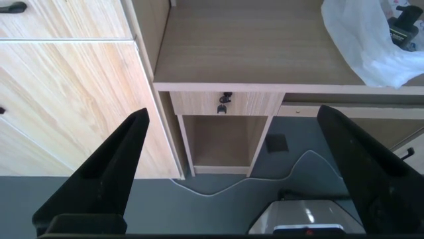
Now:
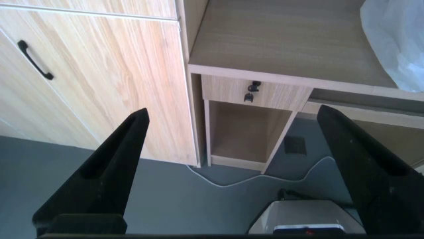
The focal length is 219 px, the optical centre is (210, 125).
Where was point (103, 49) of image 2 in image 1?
[56, 76]
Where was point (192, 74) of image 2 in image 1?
[160, 92]
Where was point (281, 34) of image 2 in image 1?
[247, 39]
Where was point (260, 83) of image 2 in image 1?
[231, 94]
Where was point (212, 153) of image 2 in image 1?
[194, 164]
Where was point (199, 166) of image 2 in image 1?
[183, 179]
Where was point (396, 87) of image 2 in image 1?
[363, 83]
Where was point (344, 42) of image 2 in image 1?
[309, 42]
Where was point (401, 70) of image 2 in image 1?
[366, 68]
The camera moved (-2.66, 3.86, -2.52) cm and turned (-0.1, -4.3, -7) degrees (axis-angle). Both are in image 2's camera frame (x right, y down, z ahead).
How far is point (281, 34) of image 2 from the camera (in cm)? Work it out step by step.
In image 1: (247, 39)
Lens distortion: small
Corrected for the turn = (247, 39) rotated by (0.1, 4.3, 7) degrees = (275, 43)
Parallax in y = 43 − 34 = 9 px, too small to triangulate
Estimated depth ≈ 61.6 cm
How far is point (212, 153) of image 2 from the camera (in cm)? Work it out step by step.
In image 1: (194, 164)
Lens distortion: small
Corrected for the turn = (194, 164) rotated by (0.1, 4.3, 7) degrees = (206, 162)
Parallax in y = 162 − 153 = 9 px, too small to triangulate
Estimated depth ≈ 105.8 cm
